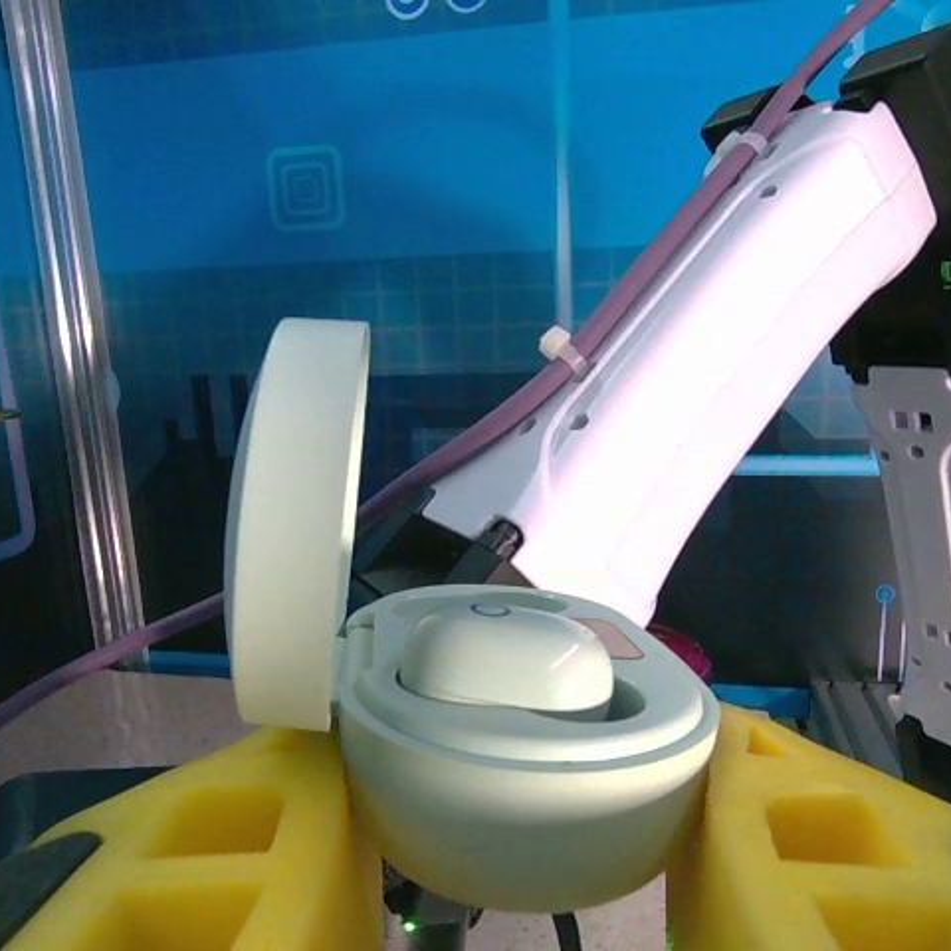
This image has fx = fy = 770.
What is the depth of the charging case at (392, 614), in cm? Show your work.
Actual size ≈ 5.7 cm
Edge pixels: (238, 452), (645, 880)
Size in pixels = √((645 − 238)² + (880 − 452)²) = 591 px
Depth = focal length × actual size / size in pixels = 770 × 5.7 / 591 = 7.4 cm
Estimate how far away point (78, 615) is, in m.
0.82
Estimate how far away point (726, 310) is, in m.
0.22
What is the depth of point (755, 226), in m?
0.22
